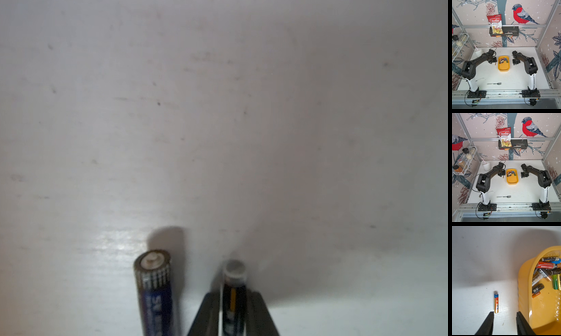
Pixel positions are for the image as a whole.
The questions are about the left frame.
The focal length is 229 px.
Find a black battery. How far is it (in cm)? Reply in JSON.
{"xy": [233, 311], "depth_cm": 8.7}
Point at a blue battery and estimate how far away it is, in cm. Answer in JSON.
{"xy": [155, 311], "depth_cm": 8.2}
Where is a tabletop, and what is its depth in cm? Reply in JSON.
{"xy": [256, 113], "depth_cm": 7.4}
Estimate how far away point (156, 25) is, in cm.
6.5
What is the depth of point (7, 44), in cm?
6.6
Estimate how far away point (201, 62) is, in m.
0.07
